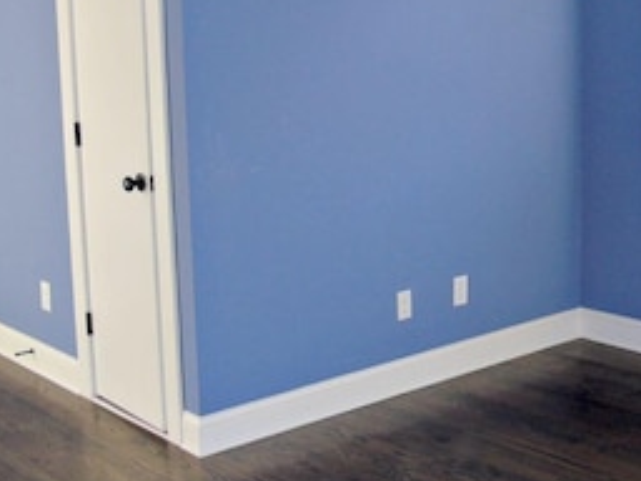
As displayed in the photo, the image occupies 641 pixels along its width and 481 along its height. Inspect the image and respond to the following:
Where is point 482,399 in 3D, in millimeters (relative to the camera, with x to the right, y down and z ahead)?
(629, 616, 4364)

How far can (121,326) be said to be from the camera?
4279mm

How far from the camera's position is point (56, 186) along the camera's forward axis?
15.1 ft

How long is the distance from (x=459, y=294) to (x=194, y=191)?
1.35 m

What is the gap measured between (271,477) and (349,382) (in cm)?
65

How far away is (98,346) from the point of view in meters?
4.46

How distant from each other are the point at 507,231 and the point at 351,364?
3.15 feet

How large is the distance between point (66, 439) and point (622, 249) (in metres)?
2.43

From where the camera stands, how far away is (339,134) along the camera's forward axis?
412cm

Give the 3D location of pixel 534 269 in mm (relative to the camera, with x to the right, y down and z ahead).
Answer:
(942, 127, 4893)

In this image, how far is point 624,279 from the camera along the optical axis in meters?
4.89

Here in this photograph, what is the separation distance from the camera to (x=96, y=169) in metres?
4.29

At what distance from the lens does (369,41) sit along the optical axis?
4.15 metres

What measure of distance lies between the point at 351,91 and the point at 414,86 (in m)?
0.32

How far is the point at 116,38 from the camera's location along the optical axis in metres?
4.01

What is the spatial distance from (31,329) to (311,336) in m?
1.46

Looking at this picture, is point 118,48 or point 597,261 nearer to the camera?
point 118,48

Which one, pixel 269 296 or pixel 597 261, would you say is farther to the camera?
pixel 597 261

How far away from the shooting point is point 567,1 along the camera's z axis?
15.7ft

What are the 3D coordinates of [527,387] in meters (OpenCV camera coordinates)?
(0.83, 0.59, 4.48)
